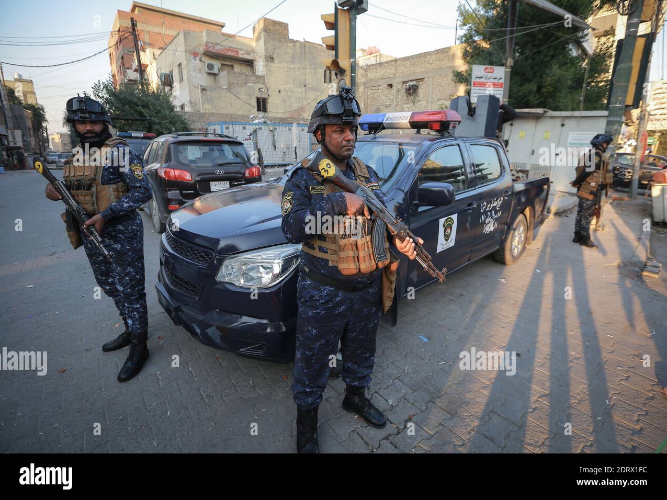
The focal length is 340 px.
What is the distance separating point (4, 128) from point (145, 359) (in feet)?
122

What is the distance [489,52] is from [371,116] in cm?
1465

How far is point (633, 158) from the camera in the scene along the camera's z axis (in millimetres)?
12873

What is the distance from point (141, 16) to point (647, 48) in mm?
50019

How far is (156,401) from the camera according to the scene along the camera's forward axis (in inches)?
93.8

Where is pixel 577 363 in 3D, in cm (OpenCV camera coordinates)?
(211, 98, 290)

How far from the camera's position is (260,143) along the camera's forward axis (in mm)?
16702

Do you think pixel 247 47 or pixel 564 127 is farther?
pixel 247 47

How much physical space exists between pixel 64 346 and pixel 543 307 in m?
4.91

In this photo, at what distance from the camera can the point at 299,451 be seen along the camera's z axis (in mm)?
1983

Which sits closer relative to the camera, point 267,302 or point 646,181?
point 267,302

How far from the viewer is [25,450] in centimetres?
202

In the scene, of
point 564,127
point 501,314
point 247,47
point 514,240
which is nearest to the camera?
point 501,314

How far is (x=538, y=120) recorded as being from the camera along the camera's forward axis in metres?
13.3

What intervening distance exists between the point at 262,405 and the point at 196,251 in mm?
1186

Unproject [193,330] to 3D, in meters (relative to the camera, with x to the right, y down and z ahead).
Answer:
(-0.97, 0.56, 2.33)

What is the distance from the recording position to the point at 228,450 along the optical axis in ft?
6.69

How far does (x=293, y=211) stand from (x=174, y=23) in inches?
2081

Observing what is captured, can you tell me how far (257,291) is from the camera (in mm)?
2144

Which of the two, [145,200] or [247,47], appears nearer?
[145,200]

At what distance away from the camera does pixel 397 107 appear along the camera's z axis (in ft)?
81.3

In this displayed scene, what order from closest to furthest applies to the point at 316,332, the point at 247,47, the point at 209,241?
the point at 316,332
the point at 209,241
the point at 247,47

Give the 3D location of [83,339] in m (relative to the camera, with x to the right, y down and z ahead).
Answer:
(-2.31, 0.83, 3.09)
